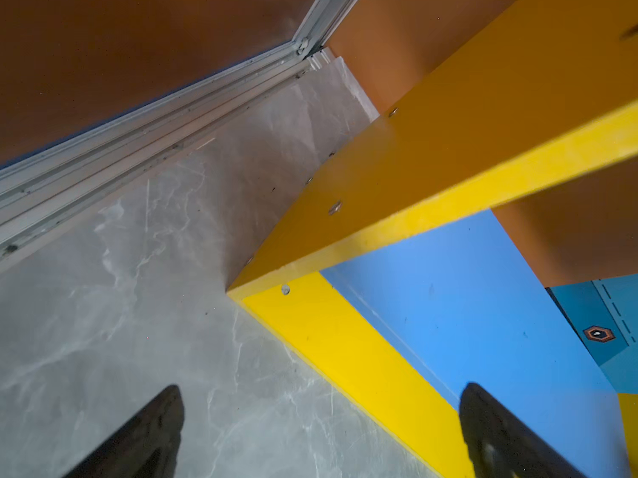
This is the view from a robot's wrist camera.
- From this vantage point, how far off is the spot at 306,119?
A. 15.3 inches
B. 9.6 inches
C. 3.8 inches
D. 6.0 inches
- A
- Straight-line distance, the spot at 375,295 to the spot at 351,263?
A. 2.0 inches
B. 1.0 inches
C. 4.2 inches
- B
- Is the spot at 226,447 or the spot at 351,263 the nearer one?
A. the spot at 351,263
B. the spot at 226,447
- A
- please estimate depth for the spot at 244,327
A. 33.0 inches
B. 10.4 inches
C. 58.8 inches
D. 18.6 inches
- B
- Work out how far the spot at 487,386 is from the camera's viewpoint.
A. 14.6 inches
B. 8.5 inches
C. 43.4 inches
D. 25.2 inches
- B
